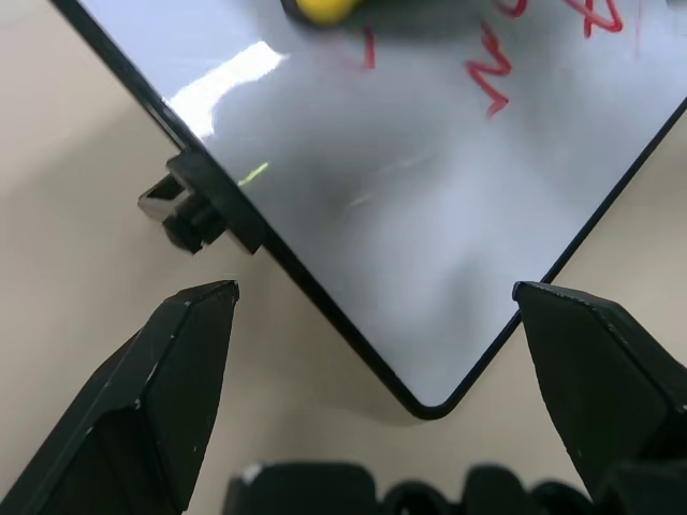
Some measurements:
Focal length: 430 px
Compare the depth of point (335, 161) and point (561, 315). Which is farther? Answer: point (335, 161)
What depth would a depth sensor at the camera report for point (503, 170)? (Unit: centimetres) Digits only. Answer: 14.3
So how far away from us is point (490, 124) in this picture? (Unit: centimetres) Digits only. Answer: 14.2
